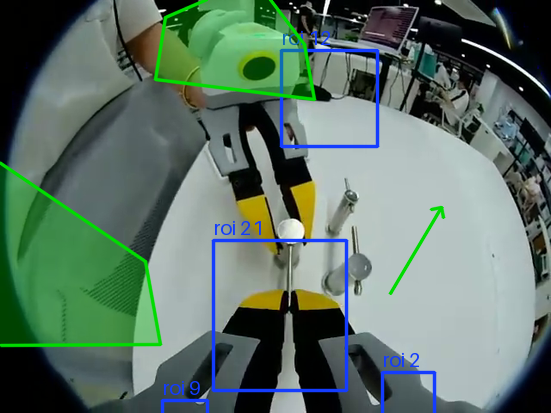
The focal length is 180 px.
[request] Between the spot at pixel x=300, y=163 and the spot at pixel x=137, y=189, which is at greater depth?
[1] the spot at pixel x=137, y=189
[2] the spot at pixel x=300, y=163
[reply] 1
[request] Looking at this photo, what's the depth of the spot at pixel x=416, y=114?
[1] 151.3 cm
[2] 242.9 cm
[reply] 1
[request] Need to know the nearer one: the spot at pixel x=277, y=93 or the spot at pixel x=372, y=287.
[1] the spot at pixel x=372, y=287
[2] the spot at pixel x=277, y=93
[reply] 2
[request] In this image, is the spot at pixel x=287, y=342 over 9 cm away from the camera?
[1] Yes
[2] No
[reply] 1
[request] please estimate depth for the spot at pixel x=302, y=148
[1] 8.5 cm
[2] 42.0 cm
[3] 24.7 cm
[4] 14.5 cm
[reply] 4
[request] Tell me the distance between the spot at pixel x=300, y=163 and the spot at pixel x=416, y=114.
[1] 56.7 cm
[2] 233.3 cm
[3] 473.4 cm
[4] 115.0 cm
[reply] 2
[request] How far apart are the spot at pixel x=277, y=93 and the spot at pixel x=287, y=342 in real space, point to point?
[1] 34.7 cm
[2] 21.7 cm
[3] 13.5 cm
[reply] 2
